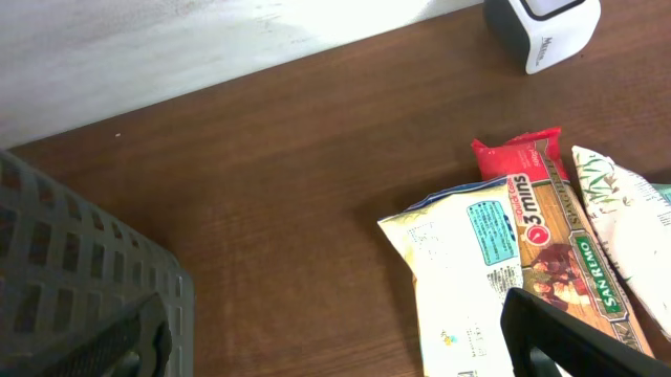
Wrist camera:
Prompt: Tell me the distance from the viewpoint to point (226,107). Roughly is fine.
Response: 501 millimeters

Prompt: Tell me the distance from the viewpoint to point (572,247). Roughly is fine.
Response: 310 millimeters

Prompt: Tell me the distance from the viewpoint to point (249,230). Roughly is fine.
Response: 417 millimeters

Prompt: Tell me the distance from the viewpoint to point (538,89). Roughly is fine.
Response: 423 millimeters

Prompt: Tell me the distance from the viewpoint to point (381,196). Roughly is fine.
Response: 405 millimeters

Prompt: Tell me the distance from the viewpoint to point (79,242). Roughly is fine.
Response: 228 millimeters

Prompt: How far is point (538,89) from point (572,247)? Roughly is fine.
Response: 215 millimeters

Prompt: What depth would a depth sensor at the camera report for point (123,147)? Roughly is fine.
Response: 506 millimeters

